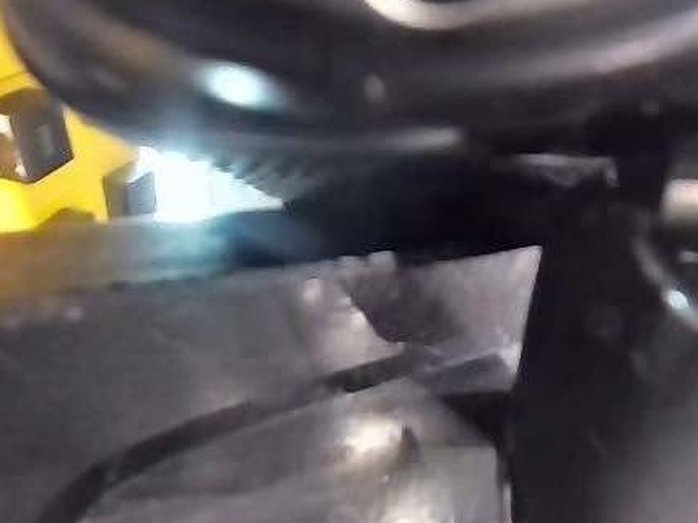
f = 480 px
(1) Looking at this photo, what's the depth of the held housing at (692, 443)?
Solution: 4.3 centimeters
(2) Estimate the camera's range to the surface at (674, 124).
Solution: 4.6 centimeters
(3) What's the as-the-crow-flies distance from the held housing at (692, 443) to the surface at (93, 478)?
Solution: 7.1 centimeters
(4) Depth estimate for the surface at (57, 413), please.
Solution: 6.1 centimeters
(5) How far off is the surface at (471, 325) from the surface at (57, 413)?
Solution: 5.3 centimeters
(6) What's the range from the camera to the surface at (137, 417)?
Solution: 6.4 centimeters
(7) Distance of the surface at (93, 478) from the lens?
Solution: 6.5 centimeters
